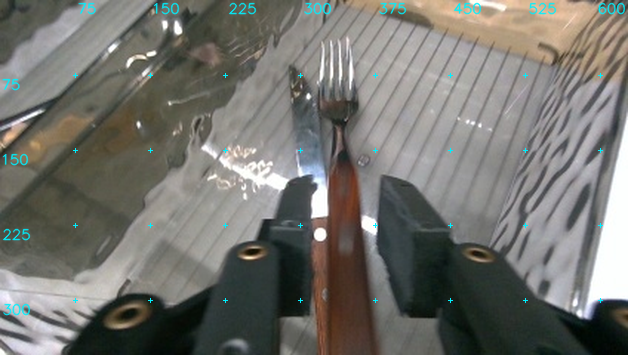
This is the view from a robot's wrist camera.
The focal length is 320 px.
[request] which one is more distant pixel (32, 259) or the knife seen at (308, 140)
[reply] knife seen at (308, 140)
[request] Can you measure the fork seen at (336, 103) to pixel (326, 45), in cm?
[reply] 5.5
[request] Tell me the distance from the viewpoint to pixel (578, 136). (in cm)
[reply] 12.1
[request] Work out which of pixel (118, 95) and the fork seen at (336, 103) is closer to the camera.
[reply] pixel (118, 95)
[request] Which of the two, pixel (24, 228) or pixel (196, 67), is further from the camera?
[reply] pixel (196, 67)
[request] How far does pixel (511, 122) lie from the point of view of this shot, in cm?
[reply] 18.2
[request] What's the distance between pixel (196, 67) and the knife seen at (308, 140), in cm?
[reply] 7.0
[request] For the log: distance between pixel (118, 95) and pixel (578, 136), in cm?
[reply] 17.6
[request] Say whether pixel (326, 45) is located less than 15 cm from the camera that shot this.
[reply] No
